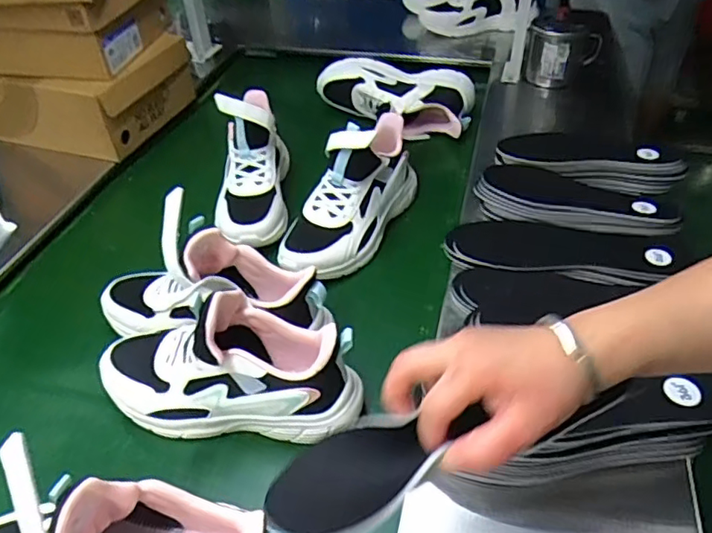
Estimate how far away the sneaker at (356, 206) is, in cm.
76.2
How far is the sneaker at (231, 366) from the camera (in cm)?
55.8
